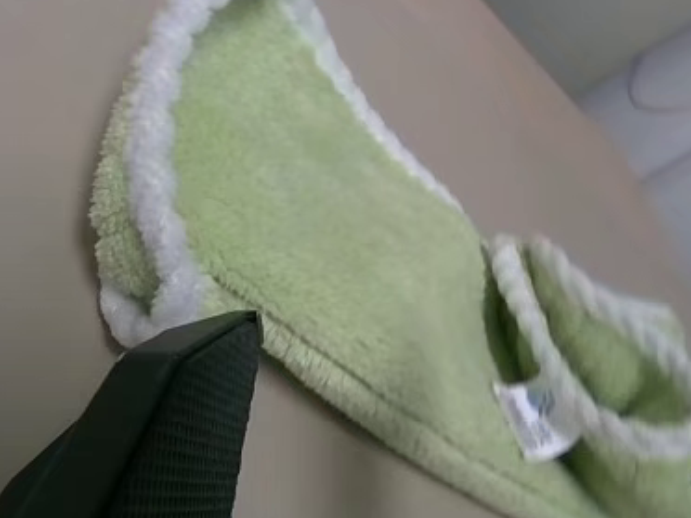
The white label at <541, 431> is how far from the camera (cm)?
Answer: 24.3 centimetres
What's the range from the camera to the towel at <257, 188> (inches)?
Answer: 7.4 inches
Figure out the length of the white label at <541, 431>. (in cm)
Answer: 2.6 centimetres
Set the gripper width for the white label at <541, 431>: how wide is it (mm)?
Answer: 17 millimetres
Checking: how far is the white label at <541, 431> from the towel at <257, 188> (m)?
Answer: 0.123 metres
